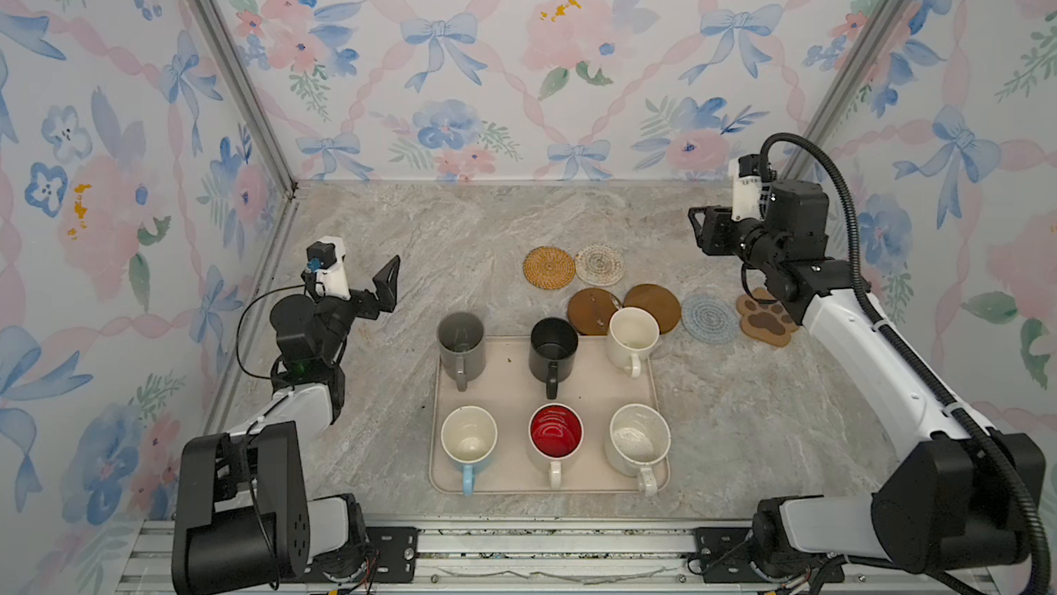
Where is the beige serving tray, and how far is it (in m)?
(597, 388), 0.925 m
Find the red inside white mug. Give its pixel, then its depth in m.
(556, 430), 0.853 m
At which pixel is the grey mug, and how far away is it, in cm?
(461, 334), 87.8 cm
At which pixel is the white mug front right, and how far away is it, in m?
(639, 435), 0.852 m
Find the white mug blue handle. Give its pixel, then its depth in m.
(469, 435), 0.847 m
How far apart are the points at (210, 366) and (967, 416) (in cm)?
107.6
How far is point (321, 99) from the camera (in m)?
1.09
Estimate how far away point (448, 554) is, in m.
0.77
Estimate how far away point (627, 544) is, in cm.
77.5
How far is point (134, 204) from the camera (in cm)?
75.4
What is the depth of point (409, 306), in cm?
102.7
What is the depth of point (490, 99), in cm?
109.4
